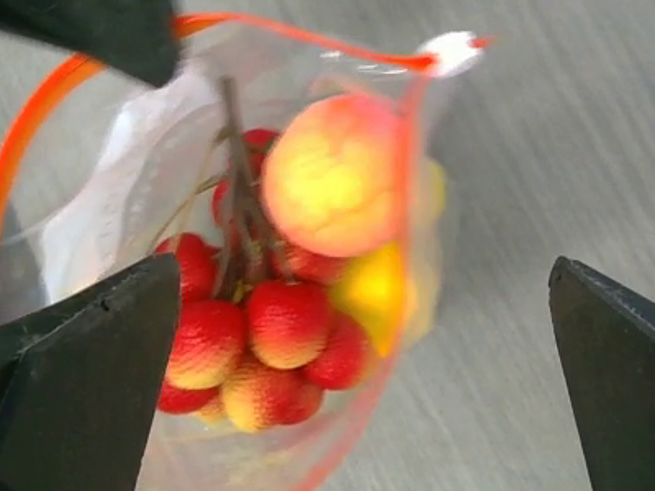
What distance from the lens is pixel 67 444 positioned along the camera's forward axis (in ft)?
0.333

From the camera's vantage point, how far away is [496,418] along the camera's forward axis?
0.422 m

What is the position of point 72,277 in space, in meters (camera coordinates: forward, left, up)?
(0.256, 0.098, -0.012)

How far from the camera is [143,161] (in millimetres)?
265

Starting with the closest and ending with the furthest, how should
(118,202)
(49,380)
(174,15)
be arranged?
(49,380), (174,15), (118,202)

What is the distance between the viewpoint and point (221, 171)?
297mm

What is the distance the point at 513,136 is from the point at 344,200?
209 mm

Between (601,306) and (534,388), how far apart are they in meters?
0.329

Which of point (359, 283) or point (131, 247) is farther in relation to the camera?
point (359, 283)

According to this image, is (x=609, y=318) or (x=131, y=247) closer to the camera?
(x=609, y=318)

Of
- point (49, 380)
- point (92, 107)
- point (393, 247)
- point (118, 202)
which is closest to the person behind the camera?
point (49, 380)

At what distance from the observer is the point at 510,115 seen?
1.379ft

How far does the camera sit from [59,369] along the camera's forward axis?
0.098m

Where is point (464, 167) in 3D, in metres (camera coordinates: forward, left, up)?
(0.424, -0.092, 0.052)

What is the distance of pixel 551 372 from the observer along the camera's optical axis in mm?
419

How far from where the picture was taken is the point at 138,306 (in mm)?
127

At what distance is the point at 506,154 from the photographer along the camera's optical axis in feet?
1.381

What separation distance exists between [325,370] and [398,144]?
115mm

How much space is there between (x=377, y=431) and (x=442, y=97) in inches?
8.91

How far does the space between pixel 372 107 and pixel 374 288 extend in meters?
0.095

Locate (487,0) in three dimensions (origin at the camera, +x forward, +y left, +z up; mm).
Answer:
(421, -109, 168)

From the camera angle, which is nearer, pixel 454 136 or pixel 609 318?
pixel 609 318
